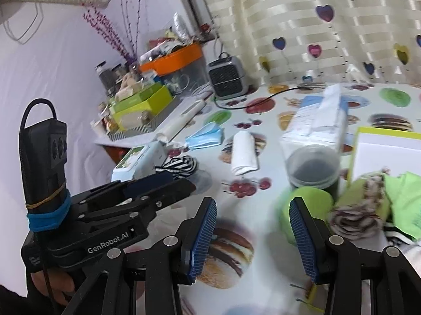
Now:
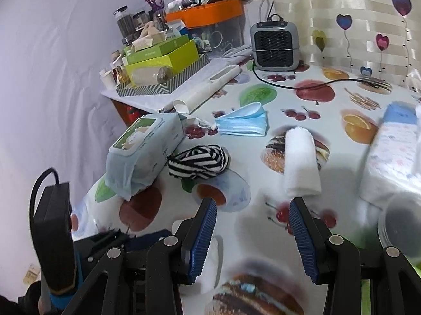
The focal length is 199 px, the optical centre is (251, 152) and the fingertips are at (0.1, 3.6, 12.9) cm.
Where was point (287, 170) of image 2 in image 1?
[233, 159]
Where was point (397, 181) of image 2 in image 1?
[299, 141]
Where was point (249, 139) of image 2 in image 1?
[211, 148]
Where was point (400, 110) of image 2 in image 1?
[312, 97]
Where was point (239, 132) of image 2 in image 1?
[203, 145]
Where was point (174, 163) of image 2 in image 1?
[160, 169]
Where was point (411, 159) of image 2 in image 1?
[308, 124]
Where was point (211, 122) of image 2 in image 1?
[183, 142]
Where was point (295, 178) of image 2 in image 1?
[238, 162]
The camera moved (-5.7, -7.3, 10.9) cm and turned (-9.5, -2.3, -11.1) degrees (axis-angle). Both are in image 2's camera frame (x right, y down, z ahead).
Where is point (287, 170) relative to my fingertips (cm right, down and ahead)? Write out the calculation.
In image 1: (233, 159)
Lens distortion: small
With the camera's turn undone = (233, 159) rotated by (9.5, 2.3, 11.1) degrees = (243, 123)
Parallax in y = 123 - 170 = -47 px
Pixels from centre = 123 - 152 = -29 px
Depth = (focal length * move down - pixels from centre * move ahead) / parallax = (199 * (-7.3) - (-29) * 10.9) / (-47) = (-1452.7 - (-316.1)) / (-47) = -1136.6 / (-47) = 24.2 cm
Right of the camera ~ 4.5 cm
Down from the camera ~ 2.2 cm
From the fingertips = (right, down, depth) - fingertips = (4.5, 2.2, 24.2) - (0.1, 3.6, 12.9) = (4.4, -1.4, 11.3) cm
Between the fingers? no
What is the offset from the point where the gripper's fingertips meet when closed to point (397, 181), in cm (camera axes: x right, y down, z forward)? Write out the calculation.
In image 1: (299, 141)
Lens distortion: too large to triangulate
Depth by eye ~ 15.3 cm
Right of the camera ~ 14.3 cm
Down from the camera ~ 2.8 cm
From the fingertips = (right, down, depth) - fingertips = (14.3, 2.8, 15.3) - (0.1, 3.6, 12.9) = (14.2, -0.8, 2.4) cm
Between the fingers? no
